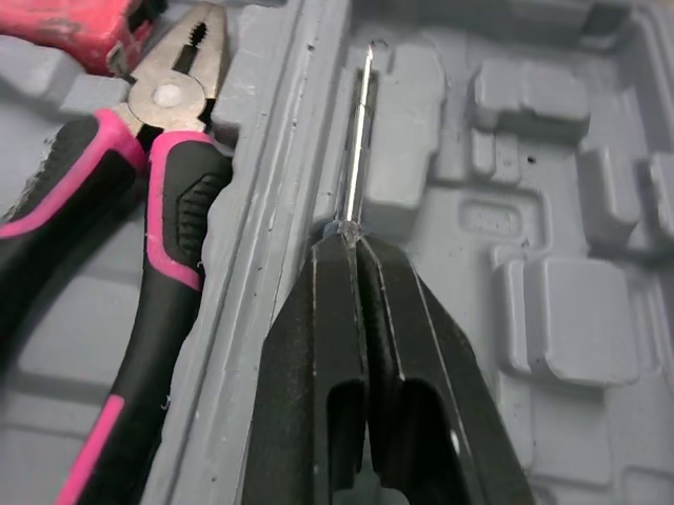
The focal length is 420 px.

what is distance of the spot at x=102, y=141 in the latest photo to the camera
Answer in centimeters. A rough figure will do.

The distance between the camera and the spot at x=102, y=141 in the latest photo comes out to 10 cm.

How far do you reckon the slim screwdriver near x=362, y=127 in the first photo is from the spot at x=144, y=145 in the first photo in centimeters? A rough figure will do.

The actual distance between the slim screwdriver near x=362, y=127 in the first photo and the spot at x=144, y=145 in the first photo is close to 6 cm.

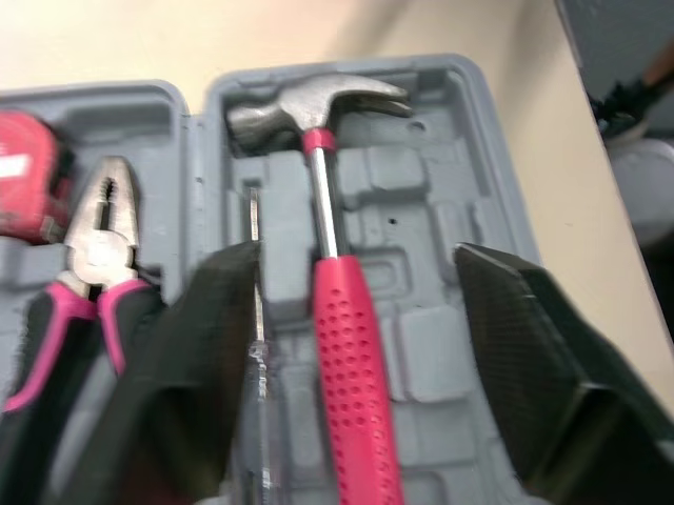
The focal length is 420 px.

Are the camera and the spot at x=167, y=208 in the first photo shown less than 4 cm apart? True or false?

False.

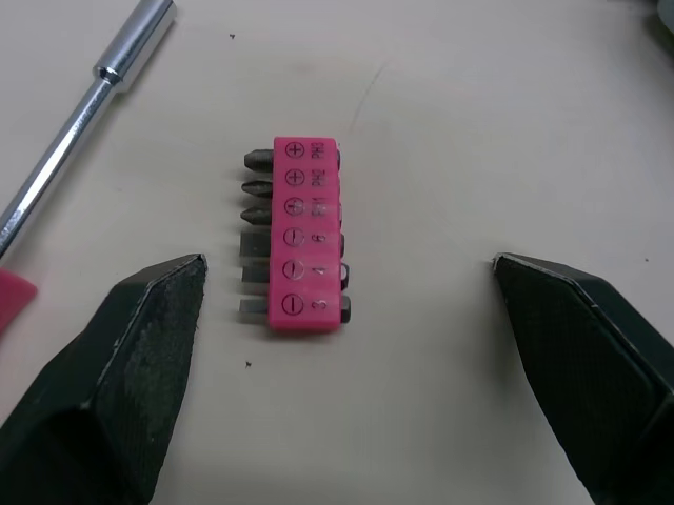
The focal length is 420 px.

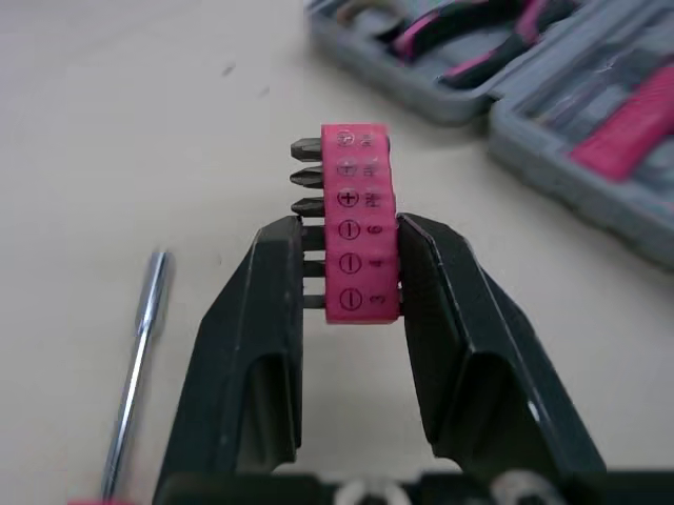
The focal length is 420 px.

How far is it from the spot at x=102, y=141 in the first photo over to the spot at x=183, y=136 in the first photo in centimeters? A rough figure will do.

Between the spot at x=102, y=141 in the first photo and the spot at x=183, y=136 in the first photo, the distance is 2 cm.

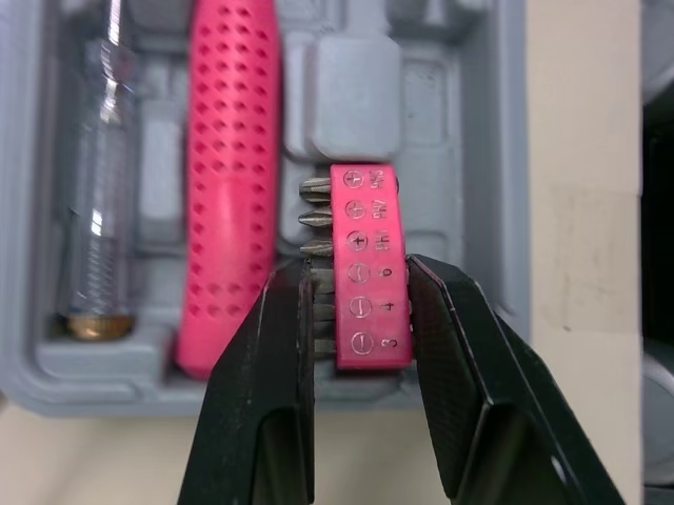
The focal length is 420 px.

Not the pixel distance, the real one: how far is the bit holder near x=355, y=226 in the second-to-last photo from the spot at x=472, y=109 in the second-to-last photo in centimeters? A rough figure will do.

distance from the bit holder near x=355, y=226 in the second-to-last photo to the spot at x=472, y=109 in the second-to-last photo is roughly 14 cm

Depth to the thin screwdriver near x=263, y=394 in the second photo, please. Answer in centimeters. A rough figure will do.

The thin screwdriver near x=263, y=394 in the second photo appears at a camera distance of 14 cm.

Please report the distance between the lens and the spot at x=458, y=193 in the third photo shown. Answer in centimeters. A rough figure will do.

The scene depth at the spot at x=458, y=193 in the third photo shown is 11 cm.

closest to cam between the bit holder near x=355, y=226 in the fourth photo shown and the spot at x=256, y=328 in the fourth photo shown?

Checking the bit holder near x=355, y=226 in the fourth photo shown against the spot at x=256, y=328 in the fourth photo shown, the one with less depth is the spot at x=256, y=328 in the fourth photo shown.

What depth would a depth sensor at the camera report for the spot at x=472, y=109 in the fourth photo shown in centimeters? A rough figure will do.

In camera coordinates, the spot at x=472, y=109 in the fourth photo shown has a depth of 20 cm.

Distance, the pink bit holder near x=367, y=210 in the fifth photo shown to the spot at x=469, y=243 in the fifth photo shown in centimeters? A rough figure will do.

The distance of the pink bit holder near x=367, y=210 in the fifth photo shown from the spot at x=469, y=243 in the fifth photo shown is about 3 cm.

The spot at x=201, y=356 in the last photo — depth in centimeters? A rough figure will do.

Judging by eye, the spot at x=201, y=356 in the last photo is 9 cm from the camera.

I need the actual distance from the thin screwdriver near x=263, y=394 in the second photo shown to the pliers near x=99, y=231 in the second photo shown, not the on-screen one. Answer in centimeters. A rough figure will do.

The pliers near x=99, y=231 in the second photo shown lies at a distance from the thin screwdriver near x=263, y=394 in the second photo shown of about 8 cm.

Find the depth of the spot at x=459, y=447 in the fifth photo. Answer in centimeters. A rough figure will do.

The distance between the camera and the spot at x=459, y=447 in the fifth photo comes out to 6 cm.

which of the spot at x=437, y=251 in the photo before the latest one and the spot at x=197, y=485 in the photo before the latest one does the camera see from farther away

In terms of distance to the camera, between the spot at x=437, y=251 in the photo before the latest one and the spot at x=197, y=485 in the photo before the latest one the larger belongs to the spot at x=437, y=251 in the photo before the latest one.

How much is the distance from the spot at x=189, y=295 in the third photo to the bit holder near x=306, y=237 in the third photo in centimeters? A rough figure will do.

The spot at x=189, y=295 in the third photo and the bit holder near x=306, y=237 in the third photo are 3 cm apart.

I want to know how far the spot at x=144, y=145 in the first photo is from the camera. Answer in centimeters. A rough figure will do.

The distance between the lens and the spot at x=144, y=145 in the first photo is 11 cm.

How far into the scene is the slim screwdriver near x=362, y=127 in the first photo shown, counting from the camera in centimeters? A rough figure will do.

The distance between the camera and the slim screwdriver near x=362, y=127 in the first photo shown comes out to 12 cm.

